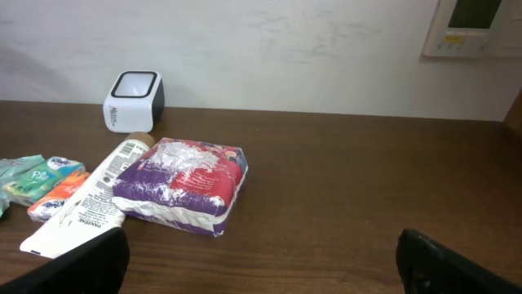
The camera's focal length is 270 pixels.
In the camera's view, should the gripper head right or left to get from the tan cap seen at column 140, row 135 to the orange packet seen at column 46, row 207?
left

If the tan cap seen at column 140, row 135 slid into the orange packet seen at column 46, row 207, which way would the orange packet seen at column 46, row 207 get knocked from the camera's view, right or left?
left

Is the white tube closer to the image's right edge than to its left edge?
no

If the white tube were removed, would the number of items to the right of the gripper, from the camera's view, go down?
no

